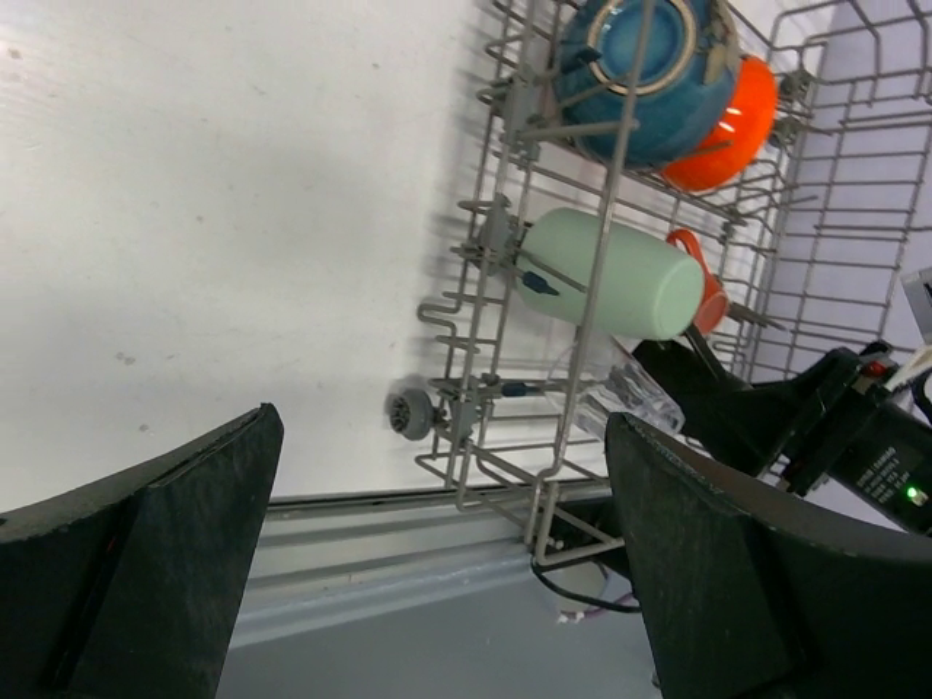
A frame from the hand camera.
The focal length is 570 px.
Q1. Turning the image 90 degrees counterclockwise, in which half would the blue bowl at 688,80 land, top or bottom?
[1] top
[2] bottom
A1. [1] top

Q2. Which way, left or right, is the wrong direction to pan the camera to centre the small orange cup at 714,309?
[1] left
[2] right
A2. [1] left

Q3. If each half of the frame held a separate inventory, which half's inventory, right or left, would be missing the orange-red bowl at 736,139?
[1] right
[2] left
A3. [2] left

